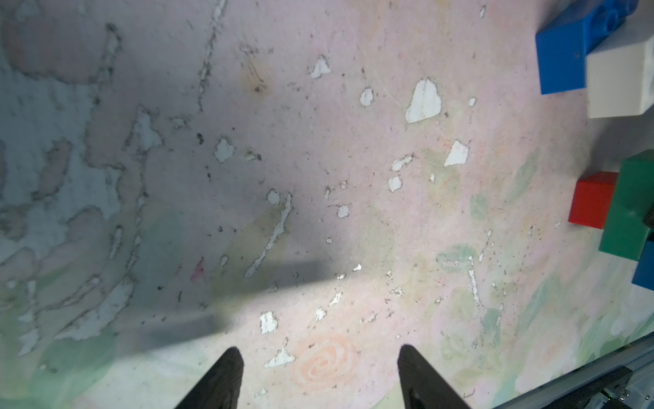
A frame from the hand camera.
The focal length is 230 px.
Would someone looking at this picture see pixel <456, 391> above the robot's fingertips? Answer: No.
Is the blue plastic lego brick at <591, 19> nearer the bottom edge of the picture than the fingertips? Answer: No.
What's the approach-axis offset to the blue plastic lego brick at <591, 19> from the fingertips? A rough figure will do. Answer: Roughly 7 centimetres.
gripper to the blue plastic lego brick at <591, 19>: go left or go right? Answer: Right.
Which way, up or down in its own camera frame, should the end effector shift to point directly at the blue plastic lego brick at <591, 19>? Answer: Up.
